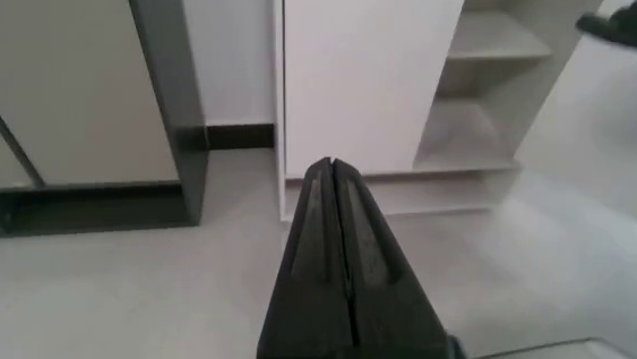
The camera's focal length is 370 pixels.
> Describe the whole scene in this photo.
A dark, pointed gripper reaches up from the bottom of the view over a pale grey floor. Behind it are a white unit with open shelves and, to the left, a greyish unit with a dark side and base. Parts of other objects show at the right edge, including something dark near the top corner.
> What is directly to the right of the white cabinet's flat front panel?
Open white shelves
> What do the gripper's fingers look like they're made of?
Black plastic or coated metal
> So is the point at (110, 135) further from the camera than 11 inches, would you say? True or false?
True
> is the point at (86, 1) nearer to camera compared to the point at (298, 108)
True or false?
True
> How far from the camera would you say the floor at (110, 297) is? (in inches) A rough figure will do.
24
